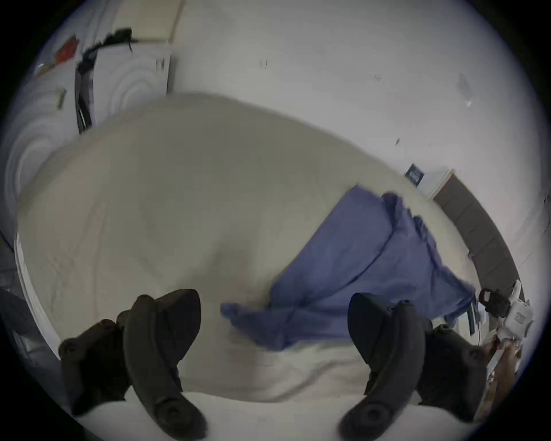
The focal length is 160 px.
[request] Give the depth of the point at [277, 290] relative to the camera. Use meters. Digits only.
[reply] 0.190
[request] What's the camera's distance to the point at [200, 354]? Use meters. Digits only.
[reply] 0.115
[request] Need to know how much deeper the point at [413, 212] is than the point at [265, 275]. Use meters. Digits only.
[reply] 0.398
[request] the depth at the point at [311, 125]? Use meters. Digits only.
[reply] 0.784
